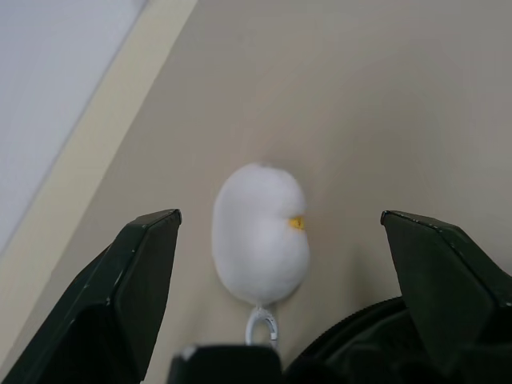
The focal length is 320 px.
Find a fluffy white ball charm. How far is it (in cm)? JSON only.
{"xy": [258, 234], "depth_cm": 16.0}
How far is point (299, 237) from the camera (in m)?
0.160
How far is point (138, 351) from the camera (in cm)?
6.6
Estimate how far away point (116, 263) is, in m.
0.065
